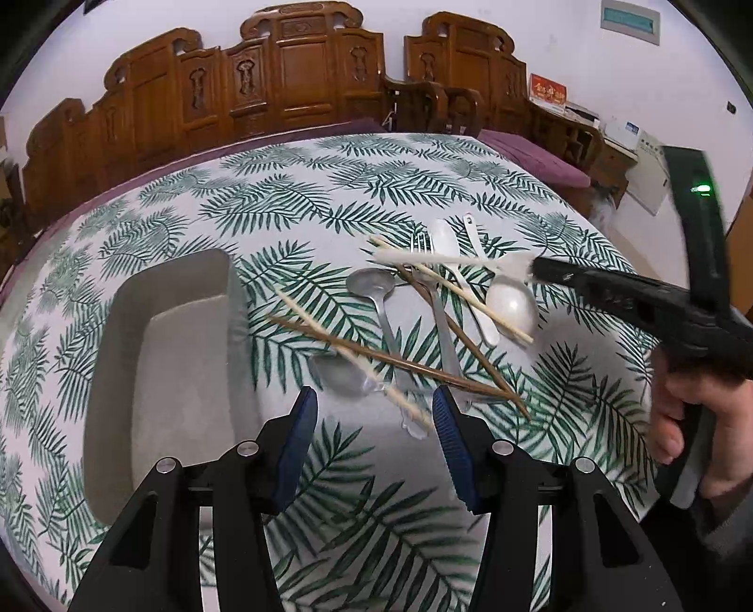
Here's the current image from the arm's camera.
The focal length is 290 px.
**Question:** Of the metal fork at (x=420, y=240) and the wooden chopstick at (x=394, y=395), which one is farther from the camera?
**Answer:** metal fork

